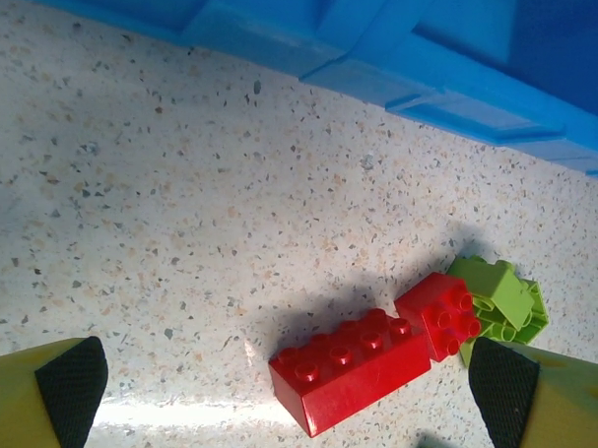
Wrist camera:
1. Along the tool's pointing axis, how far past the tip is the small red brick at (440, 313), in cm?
7.5 centimeters.
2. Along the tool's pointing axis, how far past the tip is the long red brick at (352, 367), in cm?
4.2 centimeters.
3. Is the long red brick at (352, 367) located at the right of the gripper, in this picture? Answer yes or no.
Yes.
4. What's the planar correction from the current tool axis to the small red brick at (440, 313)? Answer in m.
Move 0.072 meters right and 0.050 meters down.
